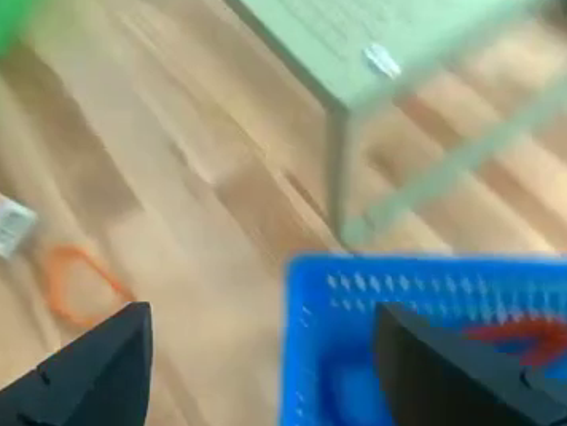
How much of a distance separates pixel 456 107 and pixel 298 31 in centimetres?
17.7

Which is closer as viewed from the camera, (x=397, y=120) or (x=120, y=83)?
(x=397, y=120)

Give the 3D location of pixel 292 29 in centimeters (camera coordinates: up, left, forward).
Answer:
(7.4, -0.3, 21.4)

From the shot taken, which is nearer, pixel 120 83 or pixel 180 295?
pixel 180 295

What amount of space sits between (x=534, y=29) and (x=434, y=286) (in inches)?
8.83

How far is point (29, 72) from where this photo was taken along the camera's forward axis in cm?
41.7

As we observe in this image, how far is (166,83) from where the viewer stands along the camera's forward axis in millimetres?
393

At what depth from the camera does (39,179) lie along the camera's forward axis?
14.31 inches

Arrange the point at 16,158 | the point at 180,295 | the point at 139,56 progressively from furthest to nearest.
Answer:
1. the point at 139,56
2. the point at 16,158
3. the point at 180,295

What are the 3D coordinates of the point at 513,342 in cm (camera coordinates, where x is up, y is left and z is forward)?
(-6.5, -11.4, 26.9)

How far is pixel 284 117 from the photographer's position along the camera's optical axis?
36.6 centimetres

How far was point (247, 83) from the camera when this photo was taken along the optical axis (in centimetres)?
38.4

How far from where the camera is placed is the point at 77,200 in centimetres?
35.1

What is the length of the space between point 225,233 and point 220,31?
0.18 m

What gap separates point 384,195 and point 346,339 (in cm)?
9.5

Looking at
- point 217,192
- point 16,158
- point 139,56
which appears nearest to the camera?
point 217,192

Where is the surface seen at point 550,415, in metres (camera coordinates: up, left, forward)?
(-0.024, -0.031, 0.064)

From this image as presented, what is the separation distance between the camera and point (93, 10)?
1.455 ft

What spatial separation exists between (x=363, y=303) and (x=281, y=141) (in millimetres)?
135

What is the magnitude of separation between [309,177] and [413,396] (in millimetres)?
257

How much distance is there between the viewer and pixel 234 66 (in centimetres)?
39.3

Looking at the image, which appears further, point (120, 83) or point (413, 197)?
point (120, 83)

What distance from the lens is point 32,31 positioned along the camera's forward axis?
441mm
